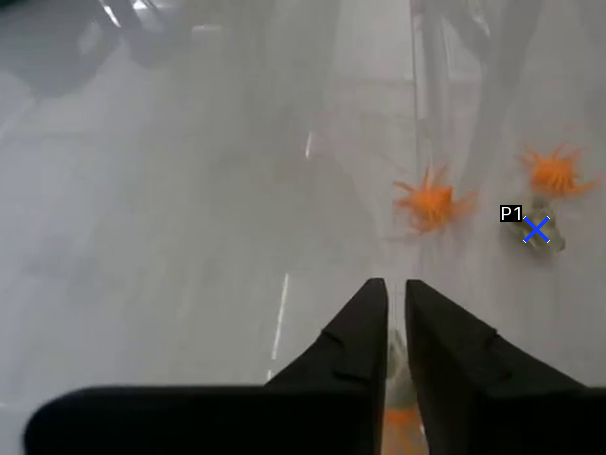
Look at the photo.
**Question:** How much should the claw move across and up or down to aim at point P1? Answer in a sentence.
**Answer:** Shift it 5 centimetres right and 0 centimetres up.

